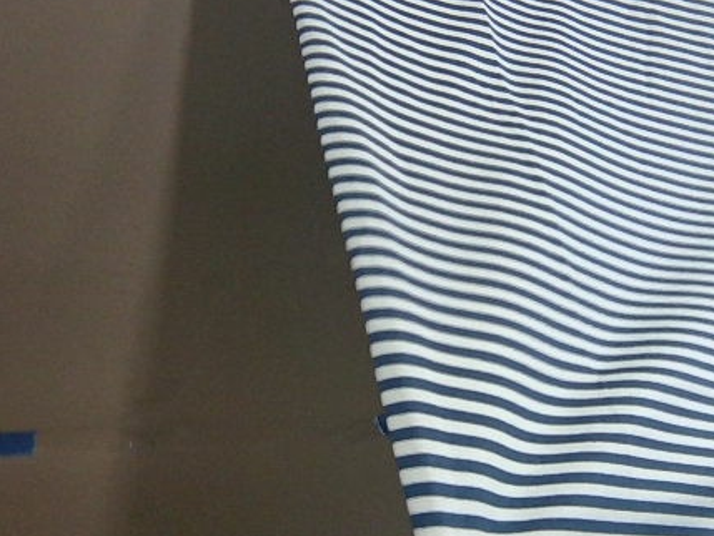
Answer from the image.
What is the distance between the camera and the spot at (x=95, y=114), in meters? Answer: 0.321
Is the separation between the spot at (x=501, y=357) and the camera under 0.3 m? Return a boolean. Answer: true
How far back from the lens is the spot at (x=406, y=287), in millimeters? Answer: 221
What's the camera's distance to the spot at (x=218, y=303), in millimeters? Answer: 326
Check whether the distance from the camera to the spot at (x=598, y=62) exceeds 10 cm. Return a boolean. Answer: true
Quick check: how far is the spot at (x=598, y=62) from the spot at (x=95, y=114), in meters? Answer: 0.209
